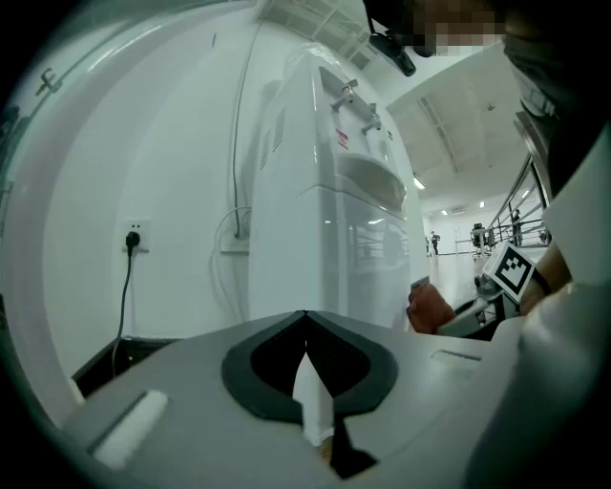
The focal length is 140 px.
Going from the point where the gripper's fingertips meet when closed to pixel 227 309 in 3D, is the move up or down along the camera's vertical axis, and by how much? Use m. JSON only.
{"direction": "down", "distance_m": 0.130}

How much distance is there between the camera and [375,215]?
0.203 meters

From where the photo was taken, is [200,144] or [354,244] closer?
[354,244]

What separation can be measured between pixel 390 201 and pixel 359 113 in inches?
11.20

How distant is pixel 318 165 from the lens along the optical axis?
0.502ft

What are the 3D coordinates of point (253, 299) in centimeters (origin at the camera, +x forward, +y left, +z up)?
(31.1, 11.8, -13.3)

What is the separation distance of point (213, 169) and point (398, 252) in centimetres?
51.3

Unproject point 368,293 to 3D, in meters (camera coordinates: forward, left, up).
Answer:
(0.180, -0.088, -0.070)

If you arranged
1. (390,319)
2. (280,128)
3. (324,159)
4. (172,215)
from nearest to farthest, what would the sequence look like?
(324,159), (390,319), (280,128), (172,215)

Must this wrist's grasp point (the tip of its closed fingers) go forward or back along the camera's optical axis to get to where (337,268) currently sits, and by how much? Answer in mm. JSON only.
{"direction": "forward", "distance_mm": 37}

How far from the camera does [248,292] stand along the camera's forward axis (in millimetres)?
375

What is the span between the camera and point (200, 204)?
1.091 ft

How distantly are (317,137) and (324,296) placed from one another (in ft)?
0.624

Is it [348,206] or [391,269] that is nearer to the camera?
[348,206]

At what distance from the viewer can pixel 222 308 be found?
13.26 inches

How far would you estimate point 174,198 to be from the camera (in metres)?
0.298

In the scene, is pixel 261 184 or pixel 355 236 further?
pixel 261 184

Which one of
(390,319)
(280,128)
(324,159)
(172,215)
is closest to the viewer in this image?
(324,159)

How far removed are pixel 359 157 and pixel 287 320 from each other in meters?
0.198

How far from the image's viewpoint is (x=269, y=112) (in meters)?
0.348

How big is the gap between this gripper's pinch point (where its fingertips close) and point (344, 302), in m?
0.055

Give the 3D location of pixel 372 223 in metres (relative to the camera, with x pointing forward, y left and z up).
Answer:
(0.197, -0.099, 0.028)

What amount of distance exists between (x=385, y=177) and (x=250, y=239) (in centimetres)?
32.3

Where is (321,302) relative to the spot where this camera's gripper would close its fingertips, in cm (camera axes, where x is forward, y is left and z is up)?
(2.4, -0.9, -0.5)

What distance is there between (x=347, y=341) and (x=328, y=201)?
0.428 feet

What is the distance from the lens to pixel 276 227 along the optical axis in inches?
8.93

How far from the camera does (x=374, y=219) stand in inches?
7.91
